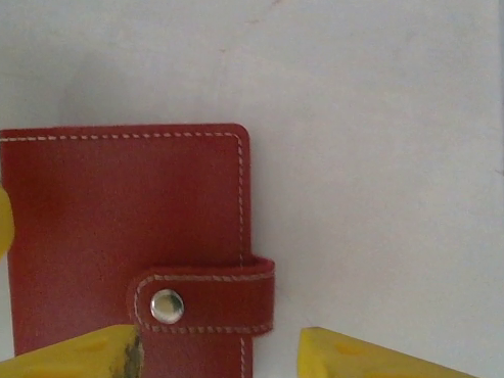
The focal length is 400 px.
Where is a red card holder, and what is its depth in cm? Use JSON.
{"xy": [129, 222], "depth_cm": 12.0}
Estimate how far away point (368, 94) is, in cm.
12.5
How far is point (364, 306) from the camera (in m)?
0.133
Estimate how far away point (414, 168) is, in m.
0.127
